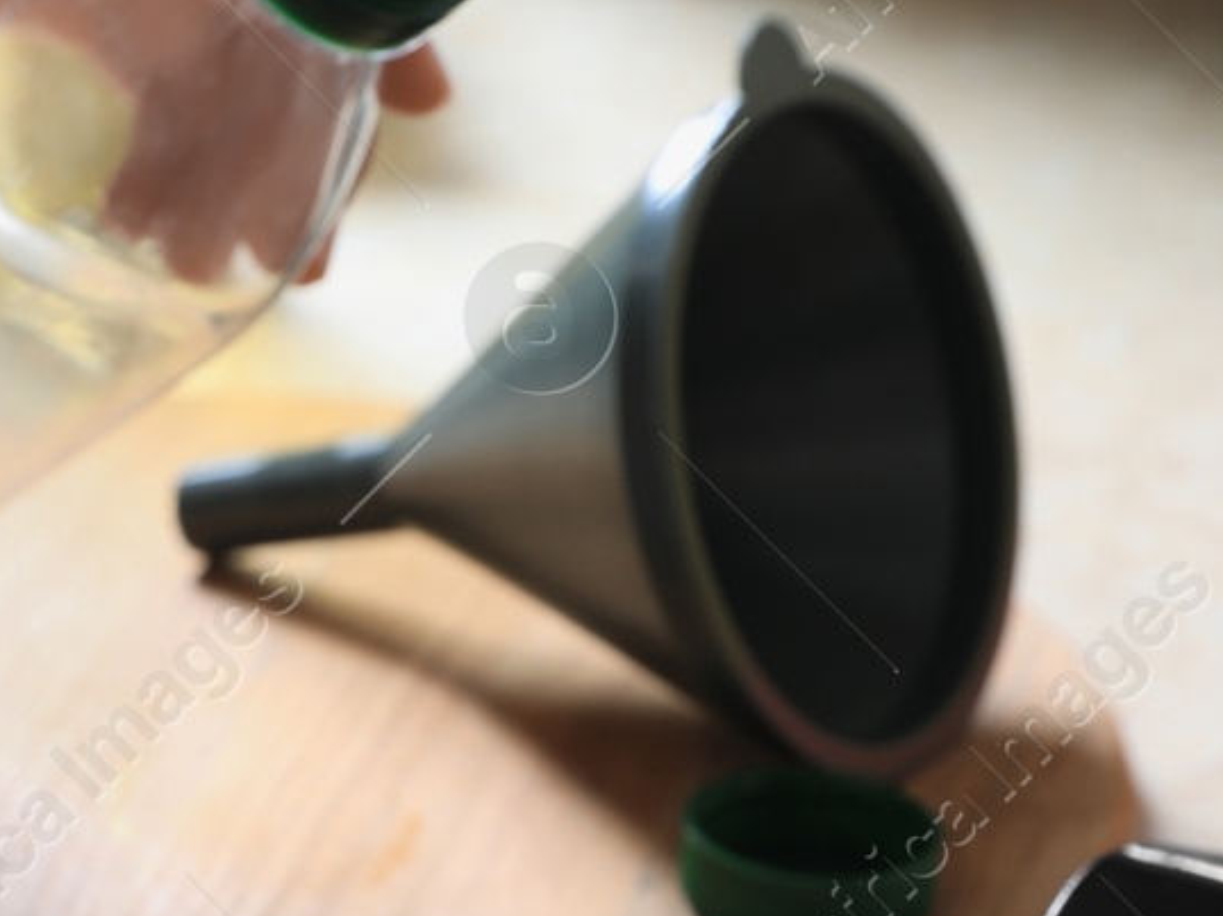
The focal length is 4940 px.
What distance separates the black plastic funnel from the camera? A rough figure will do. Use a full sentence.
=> In this image, the depth of the black plastic funnel is roughly 709 millimetres.
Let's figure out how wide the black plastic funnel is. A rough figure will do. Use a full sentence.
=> The true width of the black plastic funnel is 91 millimetres.
